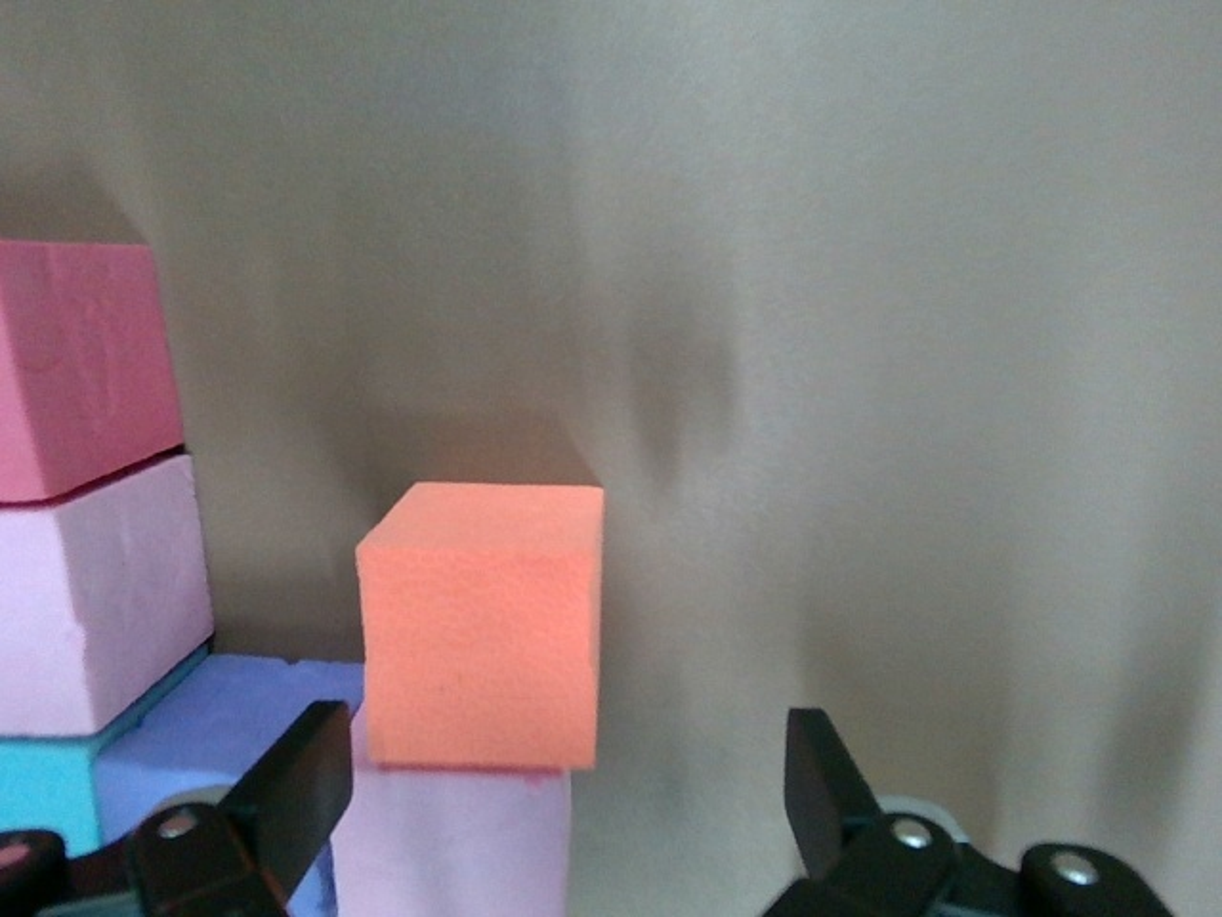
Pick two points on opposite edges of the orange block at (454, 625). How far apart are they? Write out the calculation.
Actual size ≈ 5.4 cm
Endpoints: (364, 624), (599, 627)
Size in pixels = √((599 - 364)² + (627 - 624)²) = 235 px
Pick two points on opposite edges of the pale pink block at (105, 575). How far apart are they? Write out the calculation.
Actual size ≈ 6.2 cm
Endpoints: (105, 486), (105, 723)
Size in pixels = 723 - 486 = 237 px
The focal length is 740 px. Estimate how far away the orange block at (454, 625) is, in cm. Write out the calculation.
Depth = focal length · actual size / size in pixels = 740 · 5.4 / 235 = 17.0 cm
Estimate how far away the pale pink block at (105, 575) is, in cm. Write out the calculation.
Depth = focal length · actual size / size in pixels = 740 · 6.2 / 237 = 19.4 cm
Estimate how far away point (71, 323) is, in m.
0.181
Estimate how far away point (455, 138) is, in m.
0.207
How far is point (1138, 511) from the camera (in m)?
0.235
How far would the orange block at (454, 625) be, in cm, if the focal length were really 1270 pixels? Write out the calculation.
Depth = focal length · actual size / size in pixels = 1270 · 5.4 / 235 = 29.2 cm
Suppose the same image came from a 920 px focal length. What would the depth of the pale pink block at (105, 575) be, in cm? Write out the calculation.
Depth = focal length · actual size / size in pixels = 920 · 6.2 / 237 = 24.1 cm
